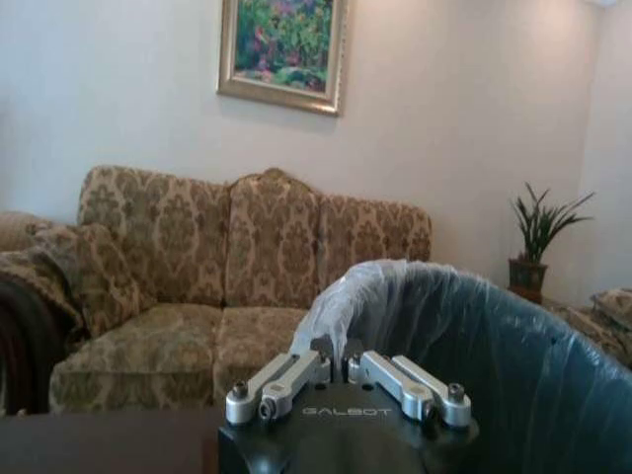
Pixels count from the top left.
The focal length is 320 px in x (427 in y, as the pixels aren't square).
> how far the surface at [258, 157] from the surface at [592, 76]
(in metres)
2.87
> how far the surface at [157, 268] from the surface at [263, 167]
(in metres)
0.82
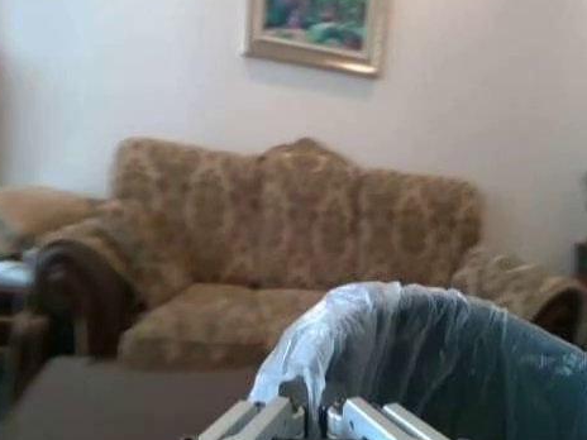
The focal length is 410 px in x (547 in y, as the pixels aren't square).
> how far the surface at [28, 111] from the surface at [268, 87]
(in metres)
1.32
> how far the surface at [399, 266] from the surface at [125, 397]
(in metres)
1.64
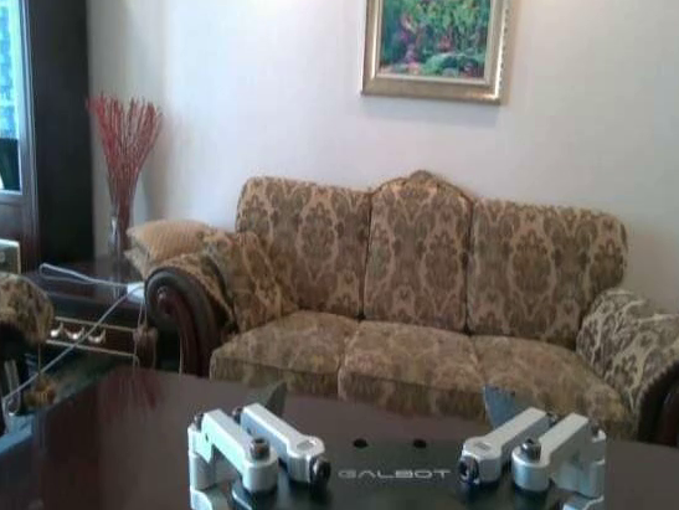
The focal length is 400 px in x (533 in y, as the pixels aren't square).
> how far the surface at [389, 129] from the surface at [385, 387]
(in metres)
1.30
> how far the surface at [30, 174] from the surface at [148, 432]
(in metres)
2.04
